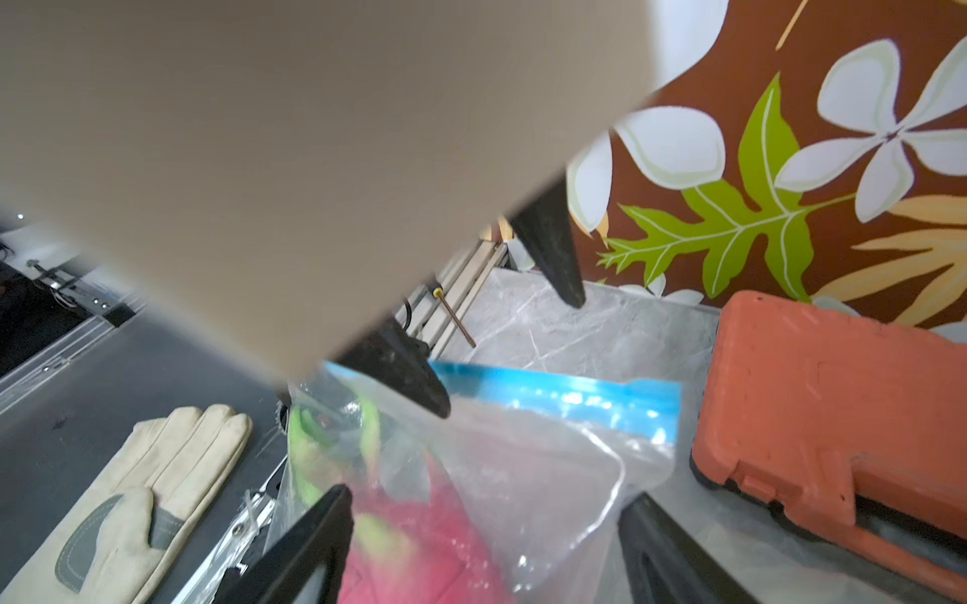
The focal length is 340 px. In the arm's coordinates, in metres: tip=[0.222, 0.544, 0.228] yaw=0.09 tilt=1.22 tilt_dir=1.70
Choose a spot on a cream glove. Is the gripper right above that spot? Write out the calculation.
Cream glove: at (131, 497)
Going straight down, the gripper lands at: (512, 578)
Offset right in the image ≈ -0.359 m
Offset up in the image ≈ 0.061 m
Image right, in the arm's axes = (cos(yaw), sin(yaw)) = (cos(0.09), sin(0.09)) = (0.996, 0.090)
Image up, in the arm's axes = (-sin(yaw), cos(yaw)) = (-0.090, 0.996)
Move = offset right × image right + offset up × image up = -0.359 × (0.996, 0.090) + 0.061 × (-0.090, 0.996) = (-0.363, 0.028) m
Goal = tip + move = (0.222, 0.544) + (-0.363, 0.028) = (-0.141, 0.572) m
Length of the move = √((-0.363)² + 0.028²) = 0.364 m
Lined up (within 0.02 m)? 0.364 ≥ 0.02, so no
